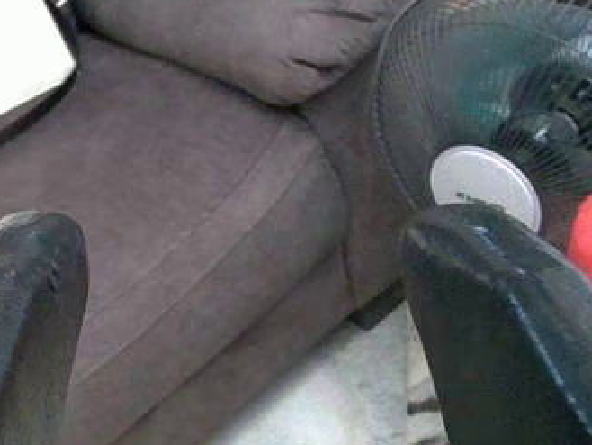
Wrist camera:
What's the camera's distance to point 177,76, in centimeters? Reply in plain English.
Point 177,76 sits 83.2 centimetres from the camera.
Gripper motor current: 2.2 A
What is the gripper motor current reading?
The gripper motor current is 2.2 A.
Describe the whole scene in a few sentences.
A brownish-grey sofa with a cushion fills much of the view, and a dark fan with a pale round centre stands to its right. A white object is at the upper left, part of something red shows at the right edge, and the floor is pale. Two dark gripper fingers reach in from the bottom of the photo.
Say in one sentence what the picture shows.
A gripper with two dark fingers is in front of a brownish-grey sofa, with a round fan to the right.
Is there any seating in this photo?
Yes, there is a sofa.
